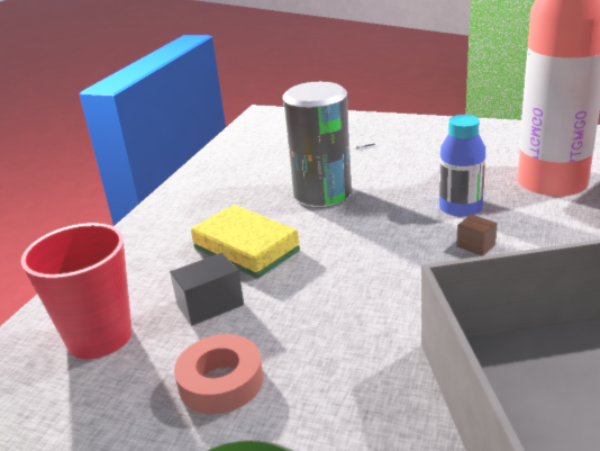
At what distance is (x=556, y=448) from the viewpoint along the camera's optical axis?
0.415 metres

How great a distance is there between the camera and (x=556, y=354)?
48.5 centimetres

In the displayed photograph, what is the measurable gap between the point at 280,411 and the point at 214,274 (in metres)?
0.137

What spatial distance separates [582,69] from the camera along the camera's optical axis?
24.36 inches

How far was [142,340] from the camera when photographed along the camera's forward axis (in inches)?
21.58

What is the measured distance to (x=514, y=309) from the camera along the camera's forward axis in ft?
1.641

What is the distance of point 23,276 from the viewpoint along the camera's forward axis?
6.263 feet

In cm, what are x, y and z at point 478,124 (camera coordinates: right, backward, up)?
(17.3, -63.3, 9.8)

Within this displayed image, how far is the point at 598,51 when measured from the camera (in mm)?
614

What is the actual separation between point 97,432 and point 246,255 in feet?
0.657

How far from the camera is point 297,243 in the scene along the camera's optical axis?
635 millimetres

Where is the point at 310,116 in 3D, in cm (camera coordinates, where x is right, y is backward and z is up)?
(1.1, -65.5, 10.9)

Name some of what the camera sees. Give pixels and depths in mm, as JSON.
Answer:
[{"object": "bottle", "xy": [462, 168], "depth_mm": 643}, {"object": "block", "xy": [207, 288], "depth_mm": 549}]

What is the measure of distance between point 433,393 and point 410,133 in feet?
1.533
